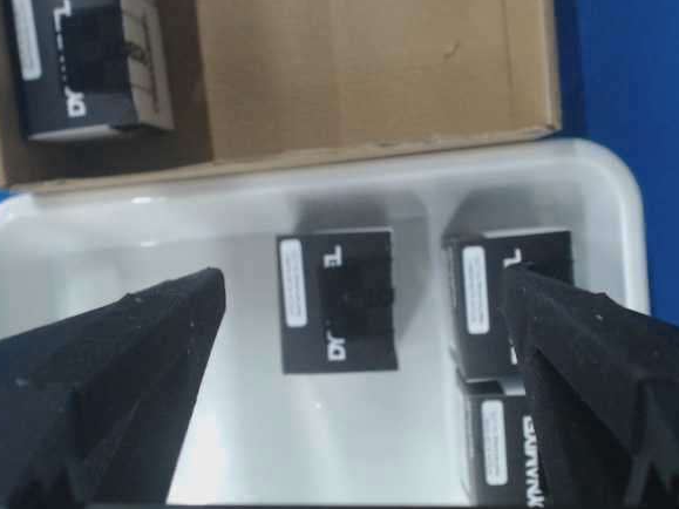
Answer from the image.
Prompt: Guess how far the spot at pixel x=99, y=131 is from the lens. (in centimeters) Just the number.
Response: 31.4

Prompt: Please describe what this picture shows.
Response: The picture shows a gripper's two dark fingers above a white bin holding several small black boxes, with an open cardboard box containing another black box beside it.

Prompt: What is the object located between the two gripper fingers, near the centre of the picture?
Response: A small black box with a white label.

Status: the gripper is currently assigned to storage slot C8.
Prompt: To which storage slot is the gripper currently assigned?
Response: Slot C8.

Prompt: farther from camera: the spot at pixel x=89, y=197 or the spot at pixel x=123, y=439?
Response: spot at pixel x=89, y=197

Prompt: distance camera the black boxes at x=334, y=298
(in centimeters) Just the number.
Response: 30.8

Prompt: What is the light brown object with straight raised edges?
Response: It is an open cardboard box.

